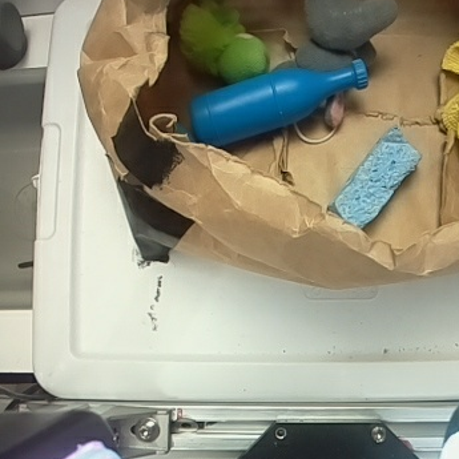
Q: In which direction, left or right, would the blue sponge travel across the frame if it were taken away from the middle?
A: right
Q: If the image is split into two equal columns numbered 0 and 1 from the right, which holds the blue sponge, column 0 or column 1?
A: column 0
